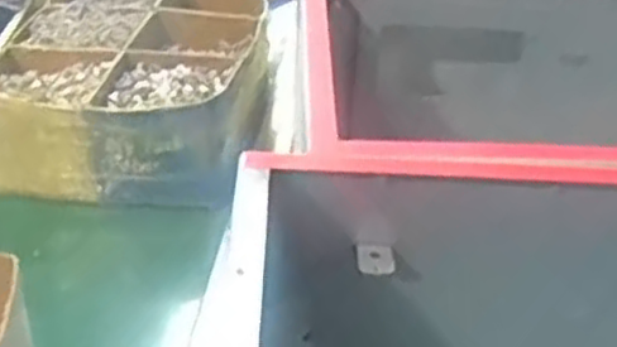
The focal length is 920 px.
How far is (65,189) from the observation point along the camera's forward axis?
1.012 metres

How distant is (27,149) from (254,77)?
10.38 inches

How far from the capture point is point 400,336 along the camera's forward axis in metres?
0.553

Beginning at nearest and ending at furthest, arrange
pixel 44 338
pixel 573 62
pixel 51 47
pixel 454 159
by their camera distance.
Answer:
pixel 454 159, pixel 573 62, pixel 44 338, pixel 51 47

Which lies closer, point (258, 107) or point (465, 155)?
point (465, 155)

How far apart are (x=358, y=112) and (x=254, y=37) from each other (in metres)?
0.338

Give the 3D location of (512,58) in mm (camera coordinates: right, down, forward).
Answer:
(186, -105, 834)

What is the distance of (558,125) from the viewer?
2.849 ft

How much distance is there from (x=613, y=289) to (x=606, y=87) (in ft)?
1.062

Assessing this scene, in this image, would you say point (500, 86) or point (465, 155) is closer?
point (465, 155)

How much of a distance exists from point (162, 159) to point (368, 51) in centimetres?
26.9

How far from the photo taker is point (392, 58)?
828mm

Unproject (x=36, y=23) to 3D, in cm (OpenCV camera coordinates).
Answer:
(-32.8, -18.1, 112.7)

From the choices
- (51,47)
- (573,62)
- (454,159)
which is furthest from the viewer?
(51,47)

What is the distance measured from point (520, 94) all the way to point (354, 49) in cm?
17.3

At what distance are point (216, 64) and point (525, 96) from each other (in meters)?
0.366

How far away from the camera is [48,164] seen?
998 millimetres

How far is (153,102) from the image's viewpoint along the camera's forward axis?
3.239ft

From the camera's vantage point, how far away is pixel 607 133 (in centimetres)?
86.4

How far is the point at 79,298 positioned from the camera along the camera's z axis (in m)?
0.960

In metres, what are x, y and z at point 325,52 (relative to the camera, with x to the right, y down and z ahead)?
(0.011, -0.081, 0.613)

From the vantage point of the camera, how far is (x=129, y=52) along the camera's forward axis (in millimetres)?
1043

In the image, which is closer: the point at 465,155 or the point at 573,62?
the point at 465,155
